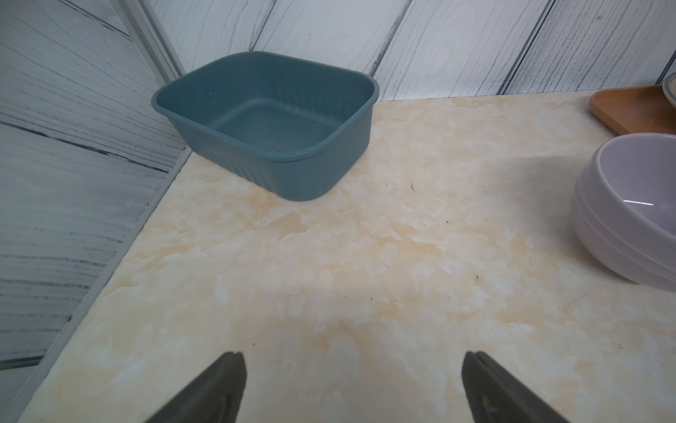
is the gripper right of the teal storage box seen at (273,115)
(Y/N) Y
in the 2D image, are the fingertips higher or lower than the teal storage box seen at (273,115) lower
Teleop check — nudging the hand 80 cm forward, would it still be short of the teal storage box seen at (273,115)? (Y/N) N
